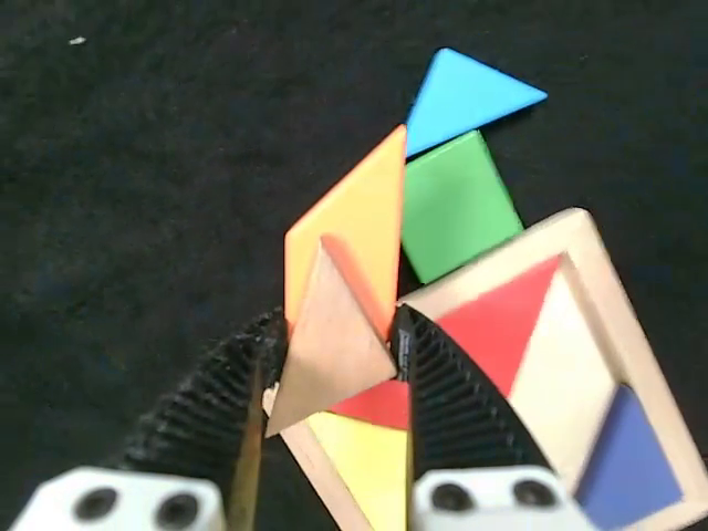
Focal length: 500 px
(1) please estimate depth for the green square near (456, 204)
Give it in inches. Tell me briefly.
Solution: The green square near (456, 204) appears at a camera distance of 6.1 in.
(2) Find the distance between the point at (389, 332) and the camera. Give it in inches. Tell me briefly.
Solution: Looking through the camera, the point at (389, 332) is about 5.0 in away.
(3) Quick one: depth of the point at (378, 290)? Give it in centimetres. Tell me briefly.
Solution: The z-distance from the camera to the point at (378, 290) is 12.2 cm.
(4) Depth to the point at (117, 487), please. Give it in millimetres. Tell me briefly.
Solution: The depth of the point at (117, 487) is 75 mm.
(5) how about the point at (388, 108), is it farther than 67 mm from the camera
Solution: yes
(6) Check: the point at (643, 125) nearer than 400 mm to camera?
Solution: yes
